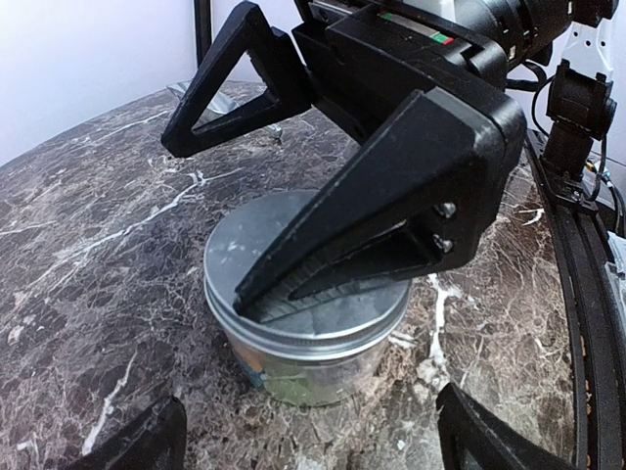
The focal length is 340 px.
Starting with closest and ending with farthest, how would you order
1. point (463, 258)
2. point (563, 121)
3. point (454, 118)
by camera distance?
point (454, 118), point (463, 258), point (563, 121)

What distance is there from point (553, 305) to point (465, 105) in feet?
0.683

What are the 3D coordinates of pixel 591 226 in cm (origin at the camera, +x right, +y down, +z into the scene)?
(30.9, -1.1, 27.0)

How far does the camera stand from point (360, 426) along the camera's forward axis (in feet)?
0.453

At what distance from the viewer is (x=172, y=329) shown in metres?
0.178

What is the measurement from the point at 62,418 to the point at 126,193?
0.730 feet

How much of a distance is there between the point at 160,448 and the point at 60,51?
640 millimetres

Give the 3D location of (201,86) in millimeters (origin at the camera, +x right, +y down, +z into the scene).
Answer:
(-46, -67, 135)

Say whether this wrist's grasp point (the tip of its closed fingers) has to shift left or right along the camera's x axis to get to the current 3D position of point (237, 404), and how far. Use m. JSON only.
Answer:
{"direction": "left", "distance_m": 0.035}

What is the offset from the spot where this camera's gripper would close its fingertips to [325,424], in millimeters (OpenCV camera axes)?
(7, 33, 46)

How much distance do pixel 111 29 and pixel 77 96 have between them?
14.9 centimetres

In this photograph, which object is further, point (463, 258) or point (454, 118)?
point (463, 258)

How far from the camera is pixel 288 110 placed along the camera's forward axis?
16.8 centimetres

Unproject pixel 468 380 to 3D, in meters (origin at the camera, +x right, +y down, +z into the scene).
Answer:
(0.087, 0.077, 0.154)

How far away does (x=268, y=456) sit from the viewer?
0.125 m

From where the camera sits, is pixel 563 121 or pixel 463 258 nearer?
pixel 463 258

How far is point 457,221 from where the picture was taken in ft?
0.263

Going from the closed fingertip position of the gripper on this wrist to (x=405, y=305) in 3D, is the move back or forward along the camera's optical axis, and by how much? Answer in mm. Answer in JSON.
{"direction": "forward", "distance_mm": 24}

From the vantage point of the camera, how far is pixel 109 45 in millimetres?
502

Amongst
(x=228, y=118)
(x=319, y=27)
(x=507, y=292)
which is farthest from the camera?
(x=507, y=292)

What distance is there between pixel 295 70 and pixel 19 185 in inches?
15.41

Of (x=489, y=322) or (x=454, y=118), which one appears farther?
(x=489, y=322)

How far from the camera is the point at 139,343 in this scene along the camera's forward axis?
0.168 meters

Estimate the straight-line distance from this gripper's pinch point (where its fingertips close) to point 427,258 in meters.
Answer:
0.061

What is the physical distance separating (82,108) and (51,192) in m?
0.313

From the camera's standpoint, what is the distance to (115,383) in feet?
0.481

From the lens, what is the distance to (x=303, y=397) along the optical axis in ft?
0.445
